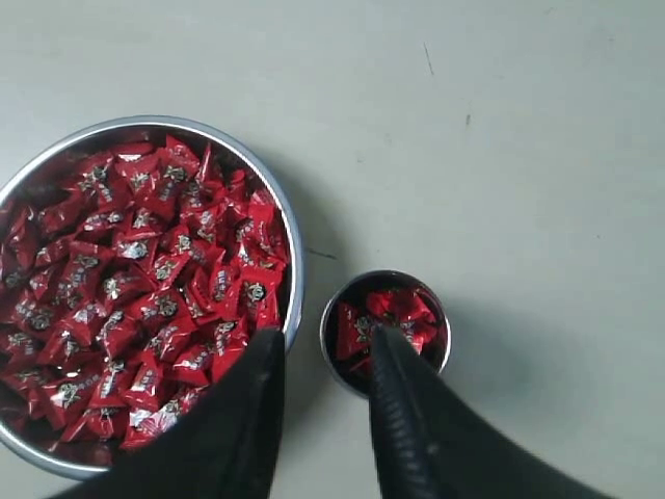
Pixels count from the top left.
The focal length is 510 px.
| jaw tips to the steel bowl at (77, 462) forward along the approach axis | 5.4 inches |
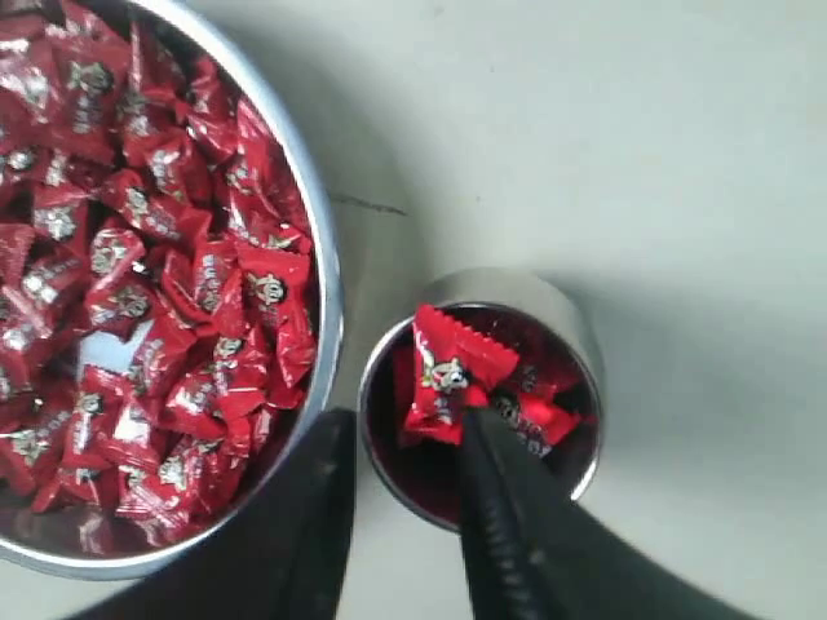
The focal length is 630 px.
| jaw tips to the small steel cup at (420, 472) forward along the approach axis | 2.2 inches |
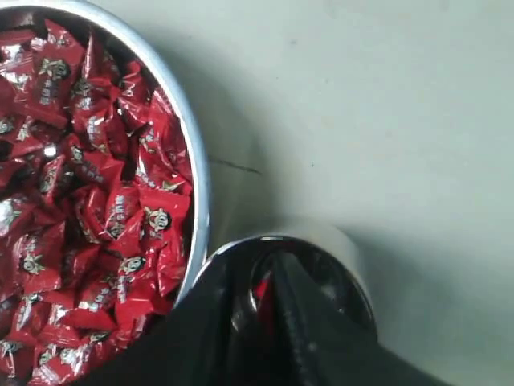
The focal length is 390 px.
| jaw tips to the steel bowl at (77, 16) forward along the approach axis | 4.8 inches |
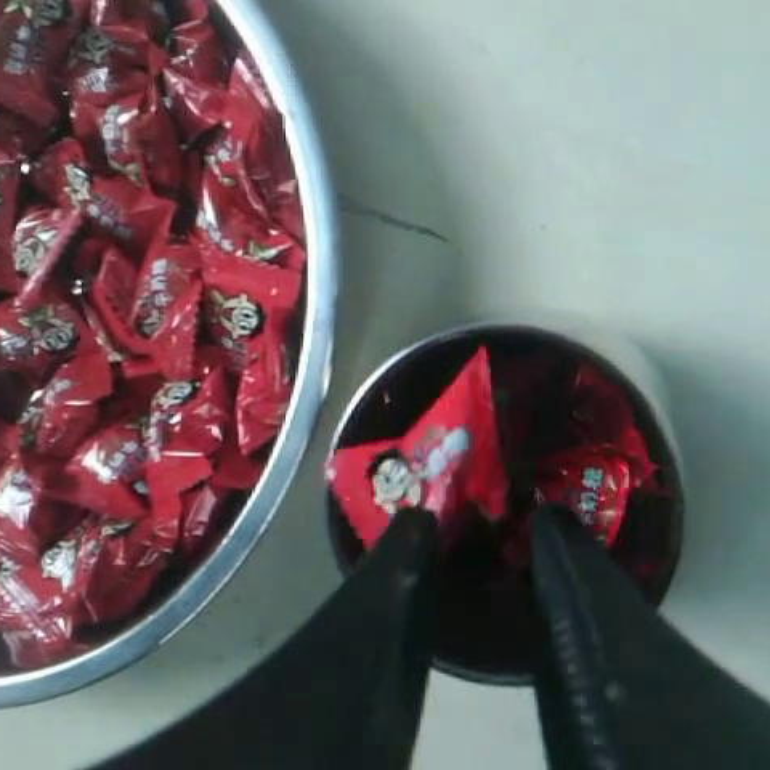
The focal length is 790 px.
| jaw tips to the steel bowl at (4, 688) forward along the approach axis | 2.6 inches |
